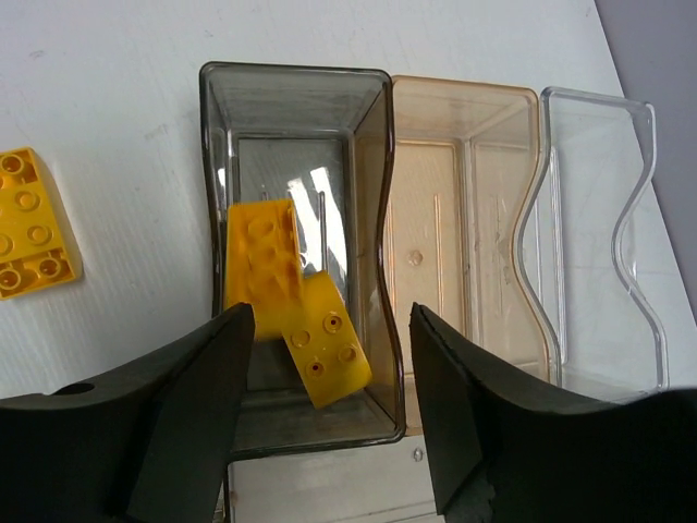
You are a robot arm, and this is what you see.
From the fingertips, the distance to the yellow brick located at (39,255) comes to 5.6 in.
